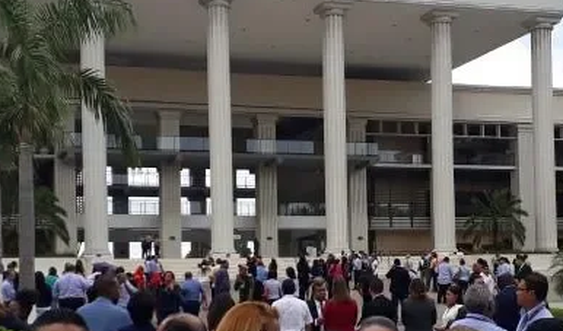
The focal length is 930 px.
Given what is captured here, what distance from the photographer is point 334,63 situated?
41.3 meters

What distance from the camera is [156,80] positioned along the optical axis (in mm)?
48501

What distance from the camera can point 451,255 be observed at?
40.8m

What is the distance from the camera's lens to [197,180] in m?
51.2

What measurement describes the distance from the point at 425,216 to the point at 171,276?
35.2 meters

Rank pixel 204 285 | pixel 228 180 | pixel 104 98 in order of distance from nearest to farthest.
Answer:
pixel 104 98
pixel 204 285
pixel 228 180

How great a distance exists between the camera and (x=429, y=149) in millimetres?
55657

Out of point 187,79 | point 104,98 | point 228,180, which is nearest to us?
point 104,98

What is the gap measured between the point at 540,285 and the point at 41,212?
3491cm

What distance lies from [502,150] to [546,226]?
43.5 feet

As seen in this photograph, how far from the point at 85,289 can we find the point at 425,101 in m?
40.4

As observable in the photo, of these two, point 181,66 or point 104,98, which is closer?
point 104,98

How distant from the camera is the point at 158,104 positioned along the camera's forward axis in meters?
48.2

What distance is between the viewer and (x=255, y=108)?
5048 centimetres

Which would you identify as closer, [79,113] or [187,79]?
[79,113]

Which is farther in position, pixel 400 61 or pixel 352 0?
pixel 400 61

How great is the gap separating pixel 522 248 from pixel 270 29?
1768 cm

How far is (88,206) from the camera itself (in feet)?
124

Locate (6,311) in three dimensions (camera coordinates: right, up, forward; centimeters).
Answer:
(-231, -122, 769)

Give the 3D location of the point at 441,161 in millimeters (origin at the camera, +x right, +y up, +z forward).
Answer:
(7400, 184, 43436)

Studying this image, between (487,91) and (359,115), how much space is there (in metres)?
7.95

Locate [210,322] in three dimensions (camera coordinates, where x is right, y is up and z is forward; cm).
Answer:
(-50, -112, 657)

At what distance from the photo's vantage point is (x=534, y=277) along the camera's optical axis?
7745mm
